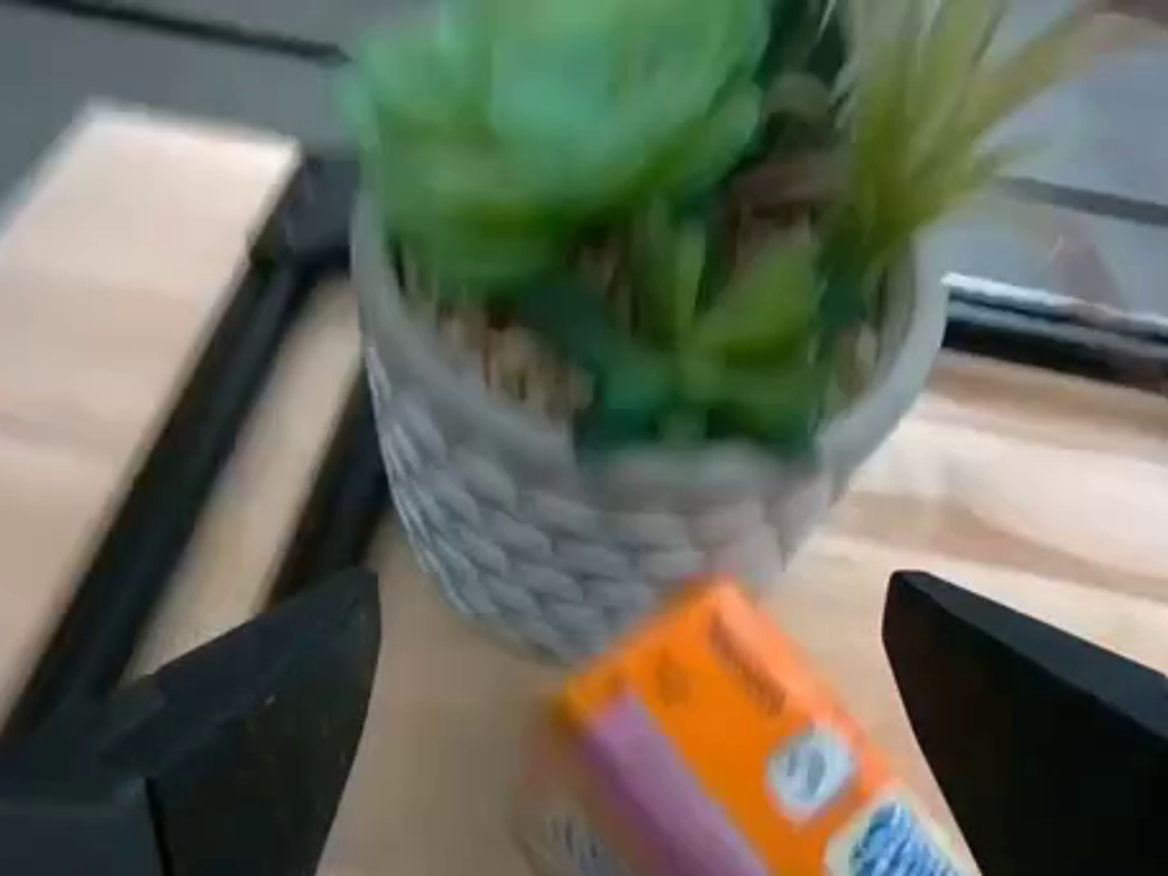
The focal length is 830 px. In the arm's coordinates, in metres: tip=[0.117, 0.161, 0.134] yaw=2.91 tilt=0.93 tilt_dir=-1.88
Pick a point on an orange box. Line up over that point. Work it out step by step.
Orange box: pixel (770, 764)
Spot straight below the gripper: (616, 675)
Gap right in the image ≈ 0.024 m
Gap up in the image ≈ -0.013 m
Image right, in the arm's axes = (cos(yaw), sin(yaw)) = (cos(2.91), sin(2.91)) = (-0.973, 0.230)
Image up, in the arm's axes = (-sin(yaw), cos(yaw)) = (-0.230, -0.973)
Move = gap right · image right + gap up · image up = 0.024 · (-0.973, 0.230) + (-0.013) · (-0.230, -0.973) = (-0.020, 0.018) m
Goal = tip + move = (0.117, 0.161) + (-0.020, 0.018) = (0.097, 0.179) m
Distance to move = √((-0.020)² + 0.018²) = 0.027 m
Lined up before moving (within 0.02 m)? 0.027 ≥ 0.02, so no
